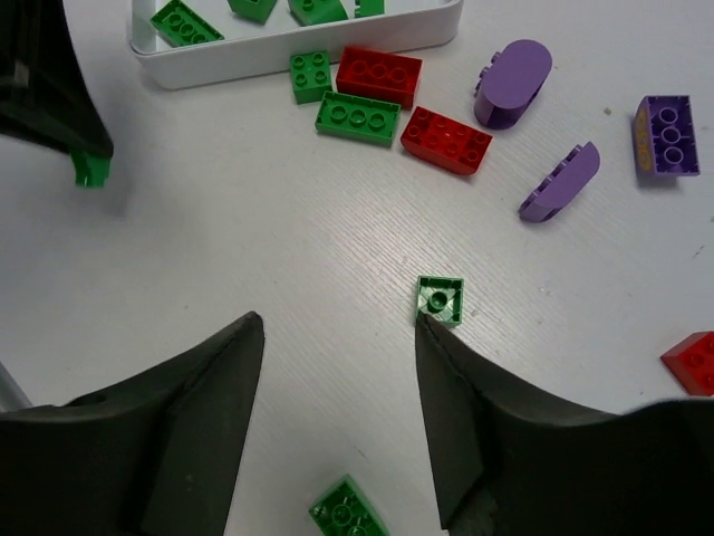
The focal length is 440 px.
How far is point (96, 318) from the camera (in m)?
0.341
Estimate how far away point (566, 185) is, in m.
0.304
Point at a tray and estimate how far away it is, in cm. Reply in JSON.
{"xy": [253, 49], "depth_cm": 34.4}
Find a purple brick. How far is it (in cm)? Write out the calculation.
Position in the image: (578, 168)
Opposite edges: (550, 174), (573, 197)
Apparent span = sqrt((573 - 550)^2 + (197 - 174)^2) = 33 px
Actual span: about 2.3 cm
Distance from the camera = focal length * actual span / apparent span = 440 * 2.3 / 33 = 30.7 cm
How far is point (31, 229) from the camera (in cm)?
36.1
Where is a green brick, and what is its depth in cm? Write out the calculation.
Position in the image: (348, 116)
Opposite edges: (320, 110), (397, 125)
Apparent span = sqrt((397 - 320)^2 + (125 - 110)^2) = 78 px
Actual span: about 6.5 cm
Distance from the camera = focal length * actual span / apparent span = 440 * 6.5 / 78 = 36.7 cm
